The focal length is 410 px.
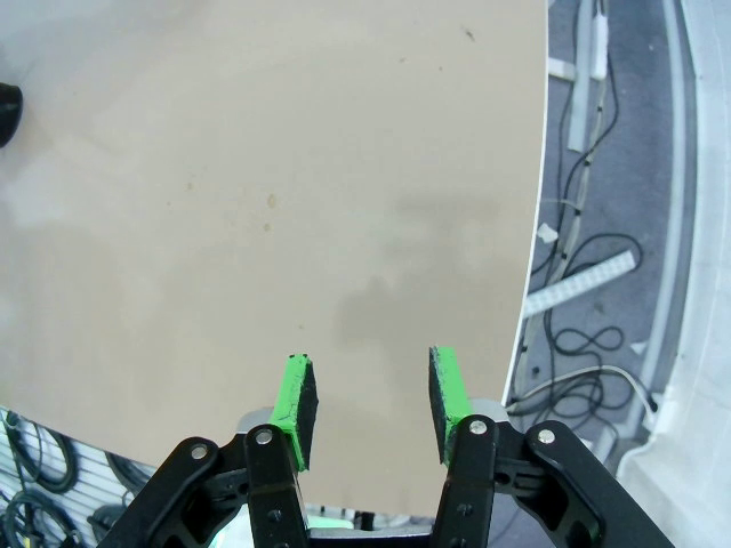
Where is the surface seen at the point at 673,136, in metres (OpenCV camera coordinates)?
(1.070, -0.508, 1.097)

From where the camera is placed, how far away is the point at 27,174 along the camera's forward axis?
1.113 feet

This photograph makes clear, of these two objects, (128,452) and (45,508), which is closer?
(128,452)

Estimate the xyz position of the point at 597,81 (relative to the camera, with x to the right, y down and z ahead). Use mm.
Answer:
(754, -653, 1090)

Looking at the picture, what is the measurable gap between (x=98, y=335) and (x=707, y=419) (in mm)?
1494

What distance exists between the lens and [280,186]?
33.7 centimetres

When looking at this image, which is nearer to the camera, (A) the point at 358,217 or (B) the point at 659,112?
(A) the point at 358,217

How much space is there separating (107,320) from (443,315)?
32.5 centimetres

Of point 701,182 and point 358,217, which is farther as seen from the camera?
point 701,182

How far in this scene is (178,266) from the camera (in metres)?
0.349

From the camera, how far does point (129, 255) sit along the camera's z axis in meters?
0.348

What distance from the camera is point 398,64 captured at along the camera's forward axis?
0.319 m

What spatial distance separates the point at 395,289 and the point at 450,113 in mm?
157

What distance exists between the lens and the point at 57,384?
0.371 m

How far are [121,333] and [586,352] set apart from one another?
1307mm

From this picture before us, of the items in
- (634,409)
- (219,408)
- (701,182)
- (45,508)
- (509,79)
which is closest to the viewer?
(509,79)

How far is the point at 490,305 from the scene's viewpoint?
0.347m

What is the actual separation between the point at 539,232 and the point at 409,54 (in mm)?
993

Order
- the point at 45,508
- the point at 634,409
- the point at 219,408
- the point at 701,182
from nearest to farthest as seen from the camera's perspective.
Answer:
1. the point at 219,408
2. the point at 45,508
3. the point at 701,182
4. the point at 634,409

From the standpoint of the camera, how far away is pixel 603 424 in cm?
124.9

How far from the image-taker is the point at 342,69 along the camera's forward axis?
32.1 cm

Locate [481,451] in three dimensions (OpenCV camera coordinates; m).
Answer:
(0.029, 0.042, 0.094)

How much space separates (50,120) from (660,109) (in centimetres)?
161.5
